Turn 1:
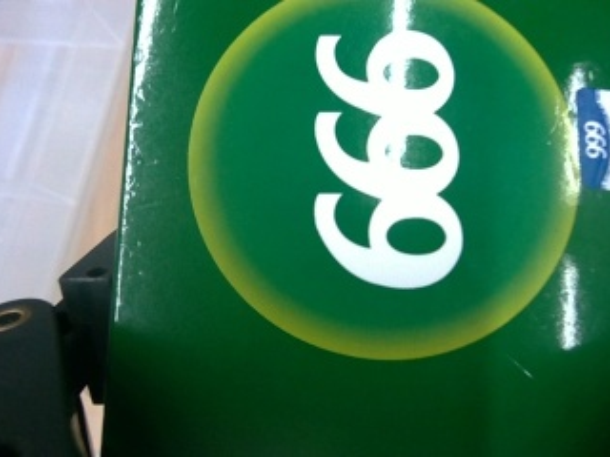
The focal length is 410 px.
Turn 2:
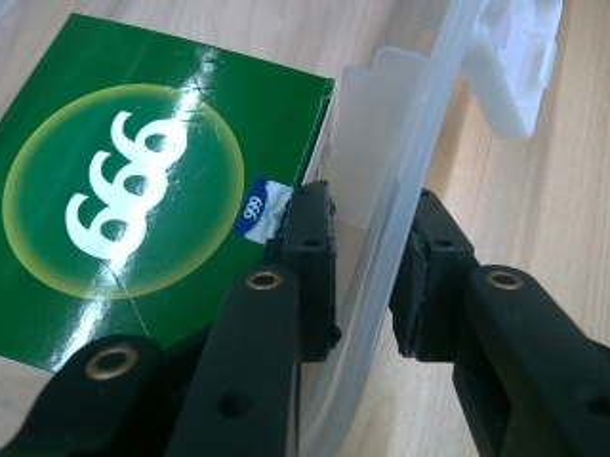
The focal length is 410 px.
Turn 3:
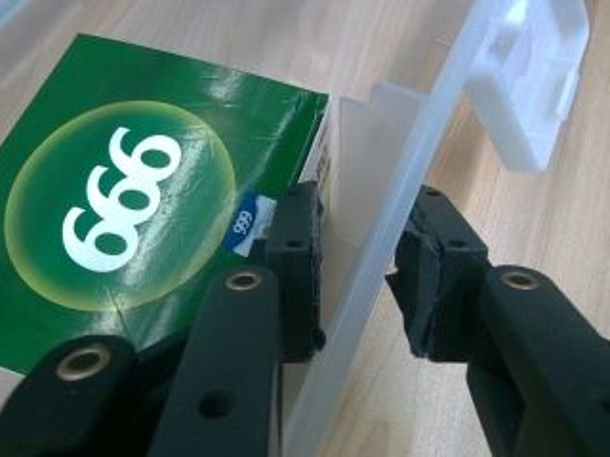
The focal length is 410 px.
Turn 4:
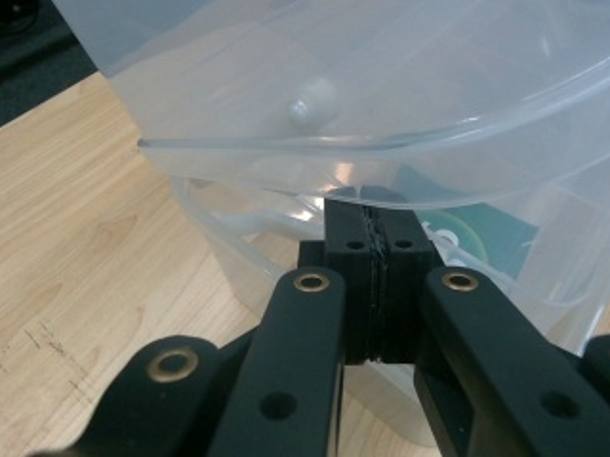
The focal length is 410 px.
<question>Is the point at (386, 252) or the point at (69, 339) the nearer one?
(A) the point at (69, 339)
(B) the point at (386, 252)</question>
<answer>B</answer>
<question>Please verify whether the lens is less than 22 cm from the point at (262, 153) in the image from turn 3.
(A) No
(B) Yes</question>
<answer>B</answer>
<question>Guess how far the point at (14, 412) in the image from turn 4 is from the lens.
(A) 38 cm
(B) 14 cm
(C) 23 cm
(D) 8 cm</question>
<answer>C</answer>
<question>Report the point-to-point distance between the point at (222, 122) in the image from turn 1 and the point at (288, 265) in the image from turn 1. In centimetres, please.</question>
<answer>3 cm</answer>
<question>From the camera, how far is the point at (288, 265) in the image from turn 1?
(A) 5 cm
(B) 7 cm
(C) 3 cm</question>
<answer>B</answer>
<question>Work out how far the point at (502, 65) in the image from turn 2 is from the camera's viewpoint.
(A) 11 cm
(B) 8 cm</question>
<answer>A</answer>
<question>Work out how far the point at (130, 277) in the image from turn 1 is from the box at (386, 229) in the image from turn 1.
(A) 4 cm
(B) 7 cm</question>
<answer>A</answer>
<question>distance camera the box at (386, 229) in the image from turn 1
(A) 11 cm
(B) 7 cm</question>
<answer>B</answer>
